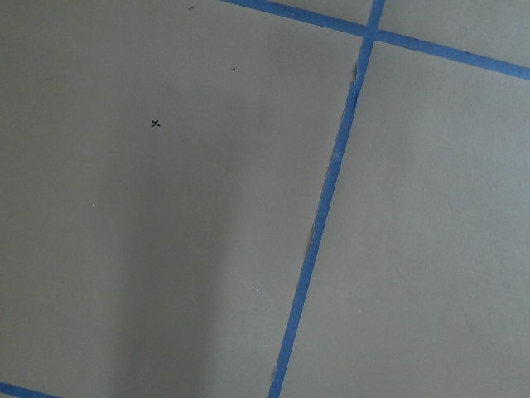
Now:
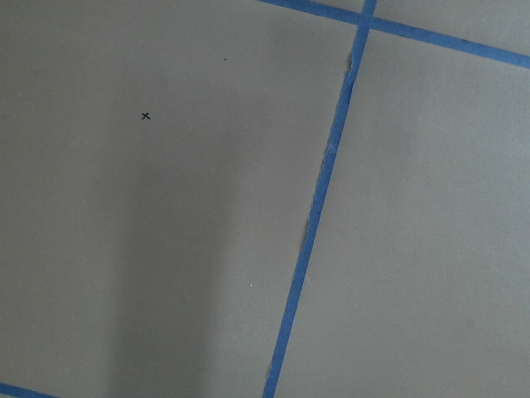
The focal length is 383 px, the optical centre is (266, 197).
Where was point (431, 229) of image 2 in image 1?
[434, 235]
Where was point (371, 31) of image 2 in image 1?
[376, 42]
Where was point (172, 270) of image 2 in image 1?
[180, 274]
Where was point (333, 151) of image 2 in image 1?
[338, 159]
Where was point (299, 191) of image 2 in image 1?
[305, 197]
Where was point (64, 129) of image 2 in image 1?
[75, 135]
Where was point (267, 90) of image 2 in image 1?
[275, 99]
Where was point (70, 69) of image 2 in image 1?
[82, 76]
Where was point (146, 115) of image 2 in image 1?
[156, 122]
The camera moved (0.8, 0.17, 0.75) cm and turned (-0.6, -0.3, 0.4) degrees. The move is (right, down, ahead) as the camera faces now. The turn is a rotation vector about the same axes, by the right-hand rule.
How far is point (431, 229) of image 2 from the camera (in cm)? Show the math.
Match in image 1: (434, 235)
Lens distortion: small
Without the rotation = (434, 235) rotated by (0.6, 0.3, -0.4) degrees = (436, 230)
Shift in x = 436 − 431 = 5 px, too small to triangulate
Depth by eye ≈ 34.6 cm
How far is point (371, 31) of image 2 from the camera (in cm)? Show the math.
Match in image 1: (376, 42)
Lens distortion: small
Without the rotation = (376, 42) rotated by (0.6, 0.3, -0.4) degrees = (378, 36)
Shift in x = 378 − 371 = 7 px, too small to triangulate
Depth by eye ≈ 33.4 cm
